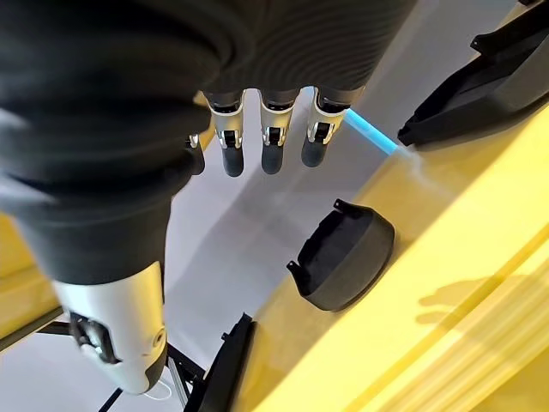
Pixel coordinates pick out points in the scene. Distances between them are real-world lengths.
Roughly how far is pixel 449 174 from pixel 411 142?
12.4 centimetres

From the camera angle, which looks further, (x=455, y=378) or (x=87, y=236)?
(x=455, y=378)

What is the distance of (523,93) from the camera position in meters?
0.214

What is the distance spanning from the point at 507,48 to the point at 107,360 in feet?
1.487

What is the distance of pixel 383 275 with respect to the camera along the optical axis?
259 millimetres

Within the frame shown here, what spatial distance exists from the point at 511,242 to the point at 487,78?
0.855 feet

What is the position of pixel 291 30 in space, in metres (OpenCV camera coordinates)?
(0.007, -0.046, 0.066)

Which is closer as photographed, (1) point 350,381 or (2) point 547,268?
(2) point 547,268

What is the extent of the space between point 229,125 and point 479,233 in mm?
184

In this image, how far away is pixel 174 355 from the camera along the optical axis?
0.677m

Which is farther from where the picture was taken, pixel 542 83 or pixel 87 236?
pixel 542 83

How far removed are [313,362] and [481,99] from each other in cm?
28.5

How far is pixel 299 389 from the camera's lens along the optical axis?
264 millimetres

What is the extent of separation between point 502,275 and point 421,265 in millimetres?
66

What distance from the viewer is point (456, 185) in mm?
251

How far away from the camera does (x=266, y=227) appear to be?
87.6cm

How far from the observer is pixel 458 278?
18.0 cm

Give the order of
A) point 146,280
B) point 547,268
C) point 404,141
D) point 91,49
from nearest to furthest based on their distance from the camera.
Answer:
point 91,49, point 146,280, point 547,268, point 404,141

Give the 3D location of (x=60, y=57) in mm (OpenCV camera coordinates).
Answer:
(-30, -24, 41)

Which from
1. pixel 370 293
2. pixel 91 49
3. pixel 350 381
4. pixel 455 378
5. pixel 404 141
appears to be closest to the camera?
pixel 91 49

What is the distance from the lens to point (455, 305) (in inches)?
6.61

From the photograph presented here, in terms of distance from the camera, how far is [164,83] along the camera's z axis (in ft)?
0.170

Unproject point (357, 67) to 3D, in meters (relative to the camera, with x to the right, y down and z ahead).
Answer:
(0.029, -0.046, 0.082)
